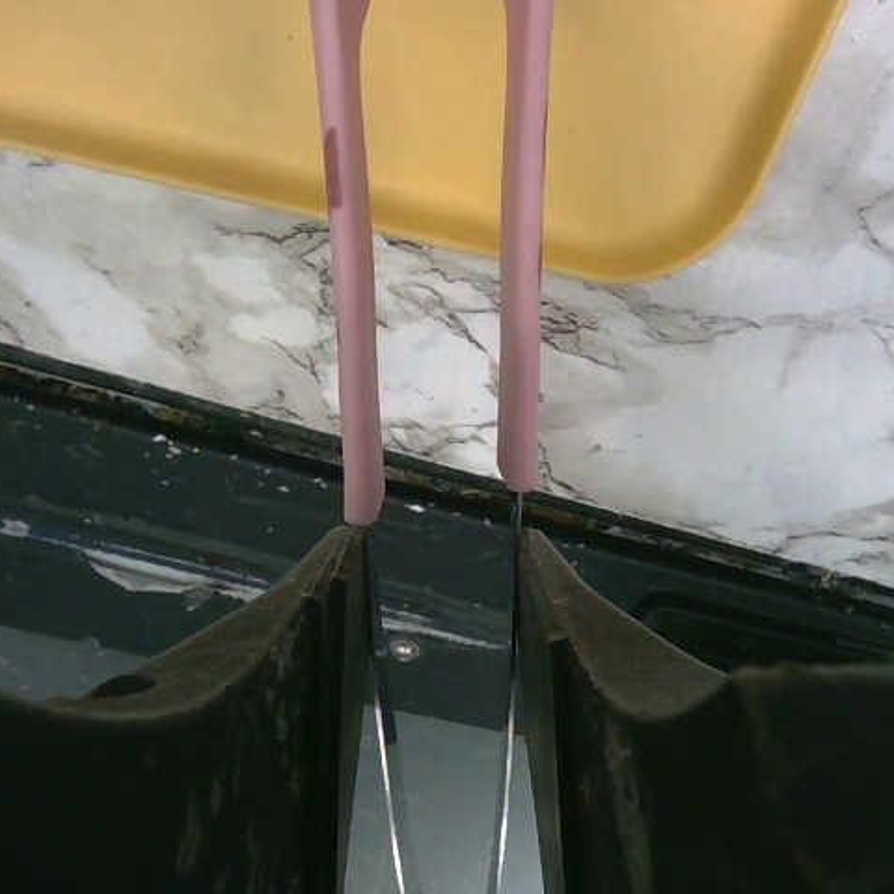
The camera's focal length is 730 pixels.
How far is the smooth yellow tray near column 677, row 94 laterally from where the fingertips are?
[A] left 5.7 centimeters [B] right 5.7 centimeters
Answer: B
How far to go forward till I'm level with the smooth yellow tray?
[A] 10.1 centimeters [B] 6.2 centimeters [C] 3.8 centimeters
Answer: A
